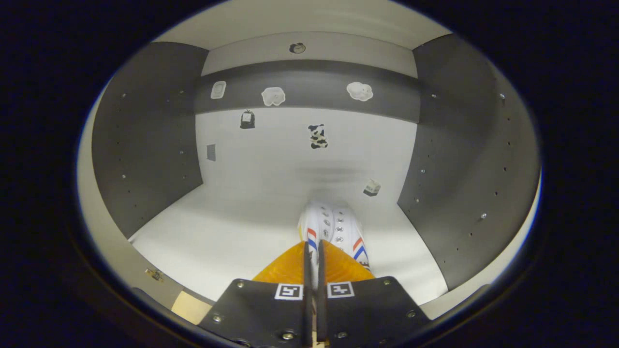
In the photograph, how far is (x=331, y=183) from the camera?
1.026ft

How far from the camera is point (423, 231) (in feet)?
0.662

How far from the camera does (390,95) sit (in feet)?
0.742

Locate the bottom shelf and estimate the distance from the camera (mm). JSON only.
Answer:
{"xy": [227, 237], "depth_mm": 193}

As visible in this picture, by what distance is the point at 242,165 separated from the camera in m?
0.310

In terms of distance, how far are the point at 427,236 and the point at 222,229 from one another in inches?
13.40

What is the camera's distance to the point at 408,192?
27.8 cm

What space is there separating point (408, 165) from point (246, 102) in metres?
0.364

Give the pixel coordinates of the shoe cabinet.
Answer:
(154, 145)

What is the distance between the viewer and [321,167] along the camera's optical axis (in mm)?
300

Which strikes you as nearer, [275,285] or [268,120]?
[275,285]

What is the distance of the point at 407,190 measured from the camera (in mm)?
283

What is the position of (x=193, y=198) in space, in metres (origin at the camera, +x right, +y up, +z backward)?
(-0.264, -0.054, -0.273)

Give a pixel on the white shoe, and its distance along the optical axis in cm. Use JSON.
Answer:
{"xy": [334, 227], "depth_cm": 17.9}

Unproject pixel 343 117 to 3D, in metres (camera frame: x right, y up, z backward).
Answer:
(0.059, 0.124, -0.256)

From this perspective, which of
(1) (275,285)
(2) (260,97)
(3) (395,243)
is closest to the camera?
(1) (275,285)

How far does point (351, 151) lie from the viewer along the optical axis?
0.925 ft

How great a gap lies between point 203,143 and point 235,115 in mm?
117

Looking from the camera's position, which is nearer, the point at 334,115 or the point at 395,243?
the point at 395,243

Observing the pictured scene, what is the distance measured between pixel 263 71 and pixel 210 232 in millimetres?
341
